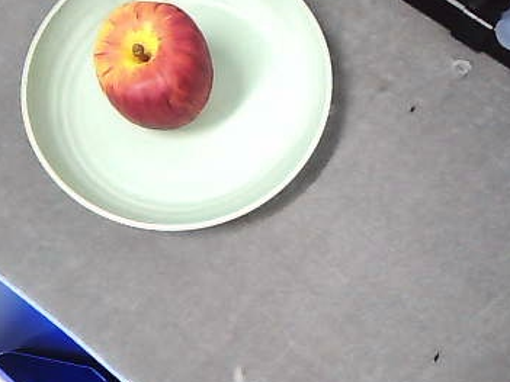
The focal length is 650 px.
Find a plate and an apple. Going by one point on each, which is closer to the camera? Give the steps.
Plate: at (204, 173), depth ≈ 42.5 cm
Apple: at (153, 60), depth ≈ 37.5 cm
Comparison: 37.5 < 42.5
Closer to the camera: apple
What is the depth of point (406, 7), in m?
0.45
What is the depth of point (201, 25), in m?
0.45
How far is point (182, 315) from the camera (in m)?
0.41
